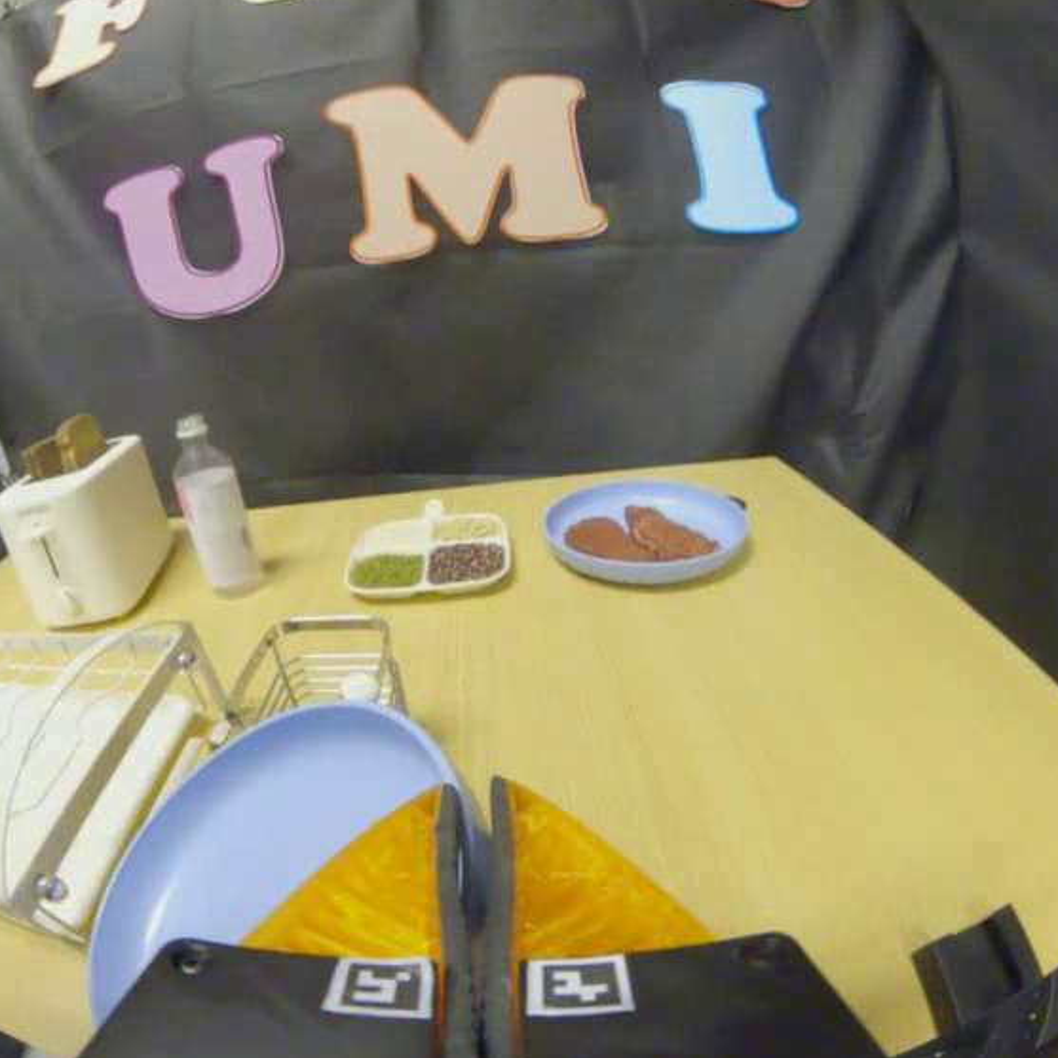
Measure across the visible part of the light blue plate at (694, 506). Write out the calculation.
Actual size ≈ 18.8 cm
Edge pixels: (547, 532), (747, 532)
Apparent size = 747 − 547 = 200 px
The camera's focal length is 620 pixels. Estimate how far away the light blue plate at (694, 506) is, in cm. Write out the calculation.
Depth = focal length × actual size ÷ apparent size = 620 × 18.8 ÷ 200 = 58.3 cm
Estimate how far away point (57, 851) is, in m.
0.203
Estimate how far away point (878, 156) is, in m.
0.554
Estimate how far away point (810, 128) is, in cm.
56.9
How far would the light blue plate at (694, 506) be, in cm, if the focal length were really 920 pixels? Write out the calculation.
Depth = focal length × actual size ÷ apparent size = 920 × 18.8 ÷ 200 = 86.5 cm
